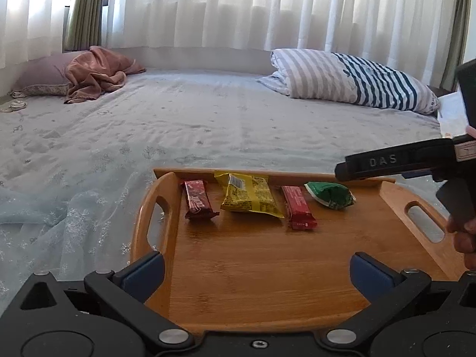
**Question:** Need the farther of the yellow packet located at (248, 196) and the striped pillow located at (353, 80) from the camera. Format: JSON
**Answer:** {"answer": "striped pillow"}

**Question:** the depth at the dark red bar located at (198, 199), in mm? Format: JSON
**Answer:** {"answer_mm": 325}

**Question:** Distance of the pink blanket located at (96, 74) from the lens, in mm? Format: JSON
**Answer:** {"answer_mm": 847}

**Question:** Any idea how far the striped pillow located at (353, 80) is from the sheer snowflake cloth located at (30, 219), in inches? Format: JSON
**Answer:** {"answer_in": 48.8}

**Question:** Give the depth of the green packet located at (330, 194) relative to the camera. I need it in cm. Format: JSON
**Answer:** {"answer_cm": 36.1}

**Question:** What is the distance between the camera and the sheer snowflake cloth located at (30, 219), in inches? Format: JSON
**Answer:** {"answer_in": 10.1}

